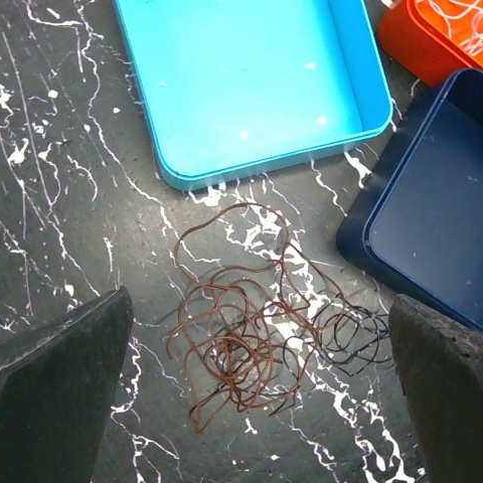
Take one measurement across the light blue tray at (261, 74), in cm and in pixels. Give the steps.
True size ≈ 18.5 cm
Edges: (141, 98), (373, 40)
Apparent size = √((373 - 141)² + (98 - 40)²) = 239 px
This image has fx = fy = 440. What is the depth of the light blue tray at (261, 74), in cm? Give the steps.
Depth = focal length × true size / apparent size = 440 × 18.5 / 239 = 34.1 cm
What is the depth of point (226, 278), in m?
0.364
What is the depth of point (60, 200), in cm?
33.7
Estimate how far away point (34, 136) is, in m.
0.334
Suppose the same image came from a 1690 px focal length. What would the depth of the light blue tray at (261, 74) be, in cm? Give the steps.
Depth = focal length × true size / apparent size = 1690 × 18.5 / 239 = 130.8 cm
